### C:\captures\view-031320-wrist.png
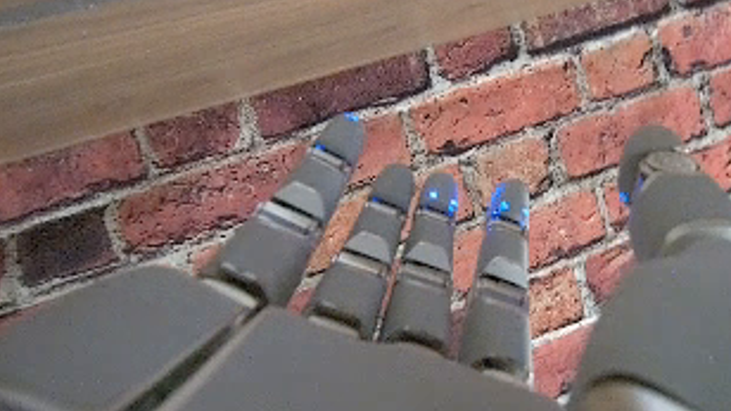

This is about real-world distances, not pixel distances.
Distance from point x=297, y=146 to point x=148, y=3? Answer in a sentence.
I'd say 24 cm.
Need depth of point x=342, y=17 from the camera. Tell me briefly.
43 cm, roughly.
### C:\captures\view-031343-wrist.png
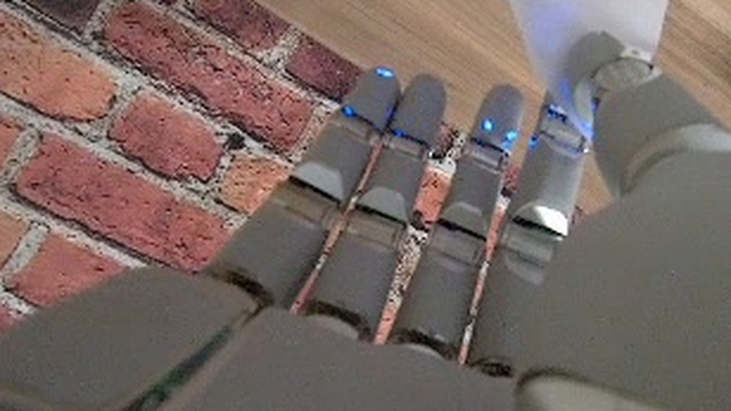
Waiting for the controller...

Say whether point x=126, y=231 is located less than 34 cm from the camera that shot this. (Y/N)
N.
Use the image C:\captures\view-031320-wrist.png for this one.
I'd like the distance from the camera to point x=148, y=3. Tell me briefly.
34 cm from the camera.
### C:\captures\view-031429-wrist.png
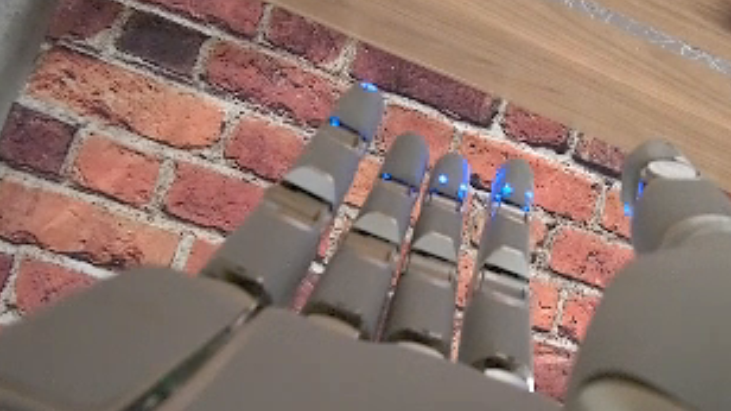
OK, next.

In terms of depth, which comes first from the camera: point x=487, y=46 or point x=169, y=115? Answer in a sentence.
Point x=487, y=46 is closer.
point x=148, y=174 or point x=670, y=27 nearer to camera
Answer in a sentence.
Point x=670, y=27 is closer.
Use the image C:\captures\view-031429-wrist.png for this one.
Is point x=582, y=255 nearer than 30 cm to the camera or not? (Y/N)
N.
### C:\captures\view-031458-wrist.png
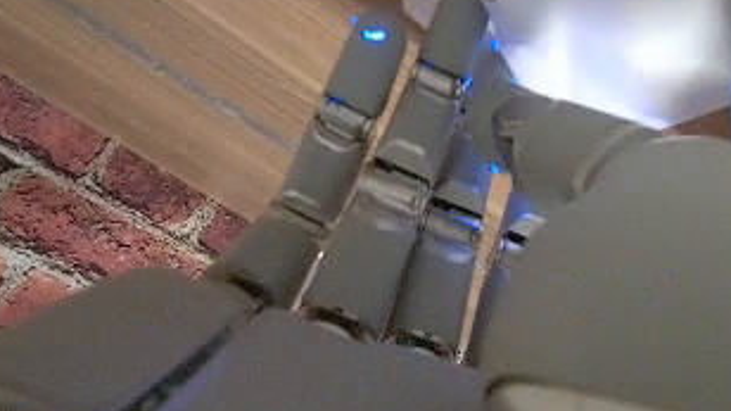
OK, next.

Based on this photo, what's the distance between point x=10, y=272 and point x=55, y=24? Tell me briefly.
approx 32 cm
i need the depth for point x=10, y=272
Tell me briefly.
About 54 cm from the camera.
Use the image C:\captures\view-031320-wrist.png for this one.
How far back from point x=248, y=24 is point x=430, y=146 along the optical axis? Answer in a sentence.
That's about 16 cm.
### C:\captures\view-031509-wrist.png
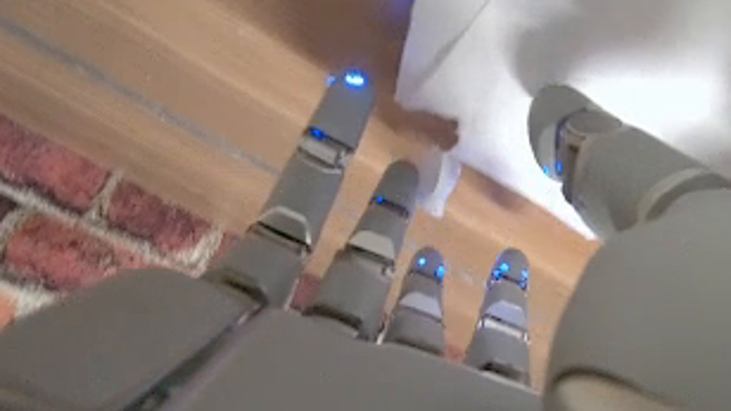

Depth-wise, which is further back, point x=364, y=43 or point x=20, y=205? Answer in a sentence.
I think point x=20, y=205.
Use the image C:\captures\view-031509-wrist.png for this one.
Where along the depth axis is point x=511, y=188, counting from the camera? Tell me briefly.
Roughly 20 cm from the viewpoint.
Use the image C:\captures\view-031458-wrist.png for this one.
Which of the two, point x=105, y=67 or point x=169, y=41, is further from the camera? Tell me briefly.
Probably point x=105, y=67.
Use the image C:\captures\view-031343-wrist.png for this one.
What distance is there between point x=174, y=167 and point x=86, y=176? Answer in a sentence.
My estimate is 7 cm.
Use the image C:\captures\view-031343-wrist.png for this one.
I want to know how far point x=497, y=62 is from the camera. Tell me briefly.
Close to 40 cm.
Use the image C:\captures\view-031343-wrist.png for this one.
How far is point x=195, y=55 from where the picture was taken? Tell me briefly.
55 cm.
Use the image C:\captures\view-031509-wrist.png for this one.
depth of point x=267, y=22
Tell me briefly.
18 cm or so.
